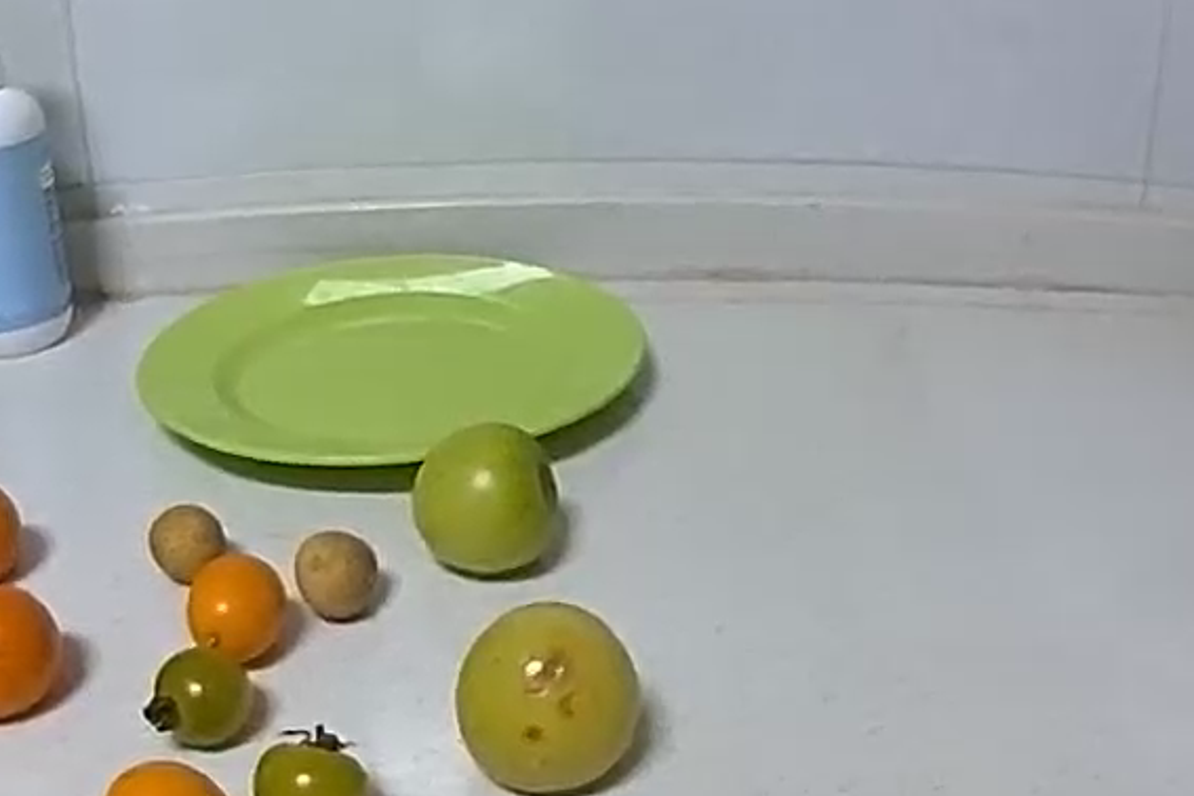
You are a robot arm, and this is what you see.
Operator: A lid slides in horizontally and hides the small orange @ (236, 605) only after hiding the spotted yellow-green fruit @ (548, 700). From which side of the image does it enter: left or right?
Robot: right
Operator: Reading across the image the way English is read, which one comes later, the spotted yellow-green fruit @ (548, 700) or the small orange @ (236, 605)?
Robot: the spotted yellow-green fruit
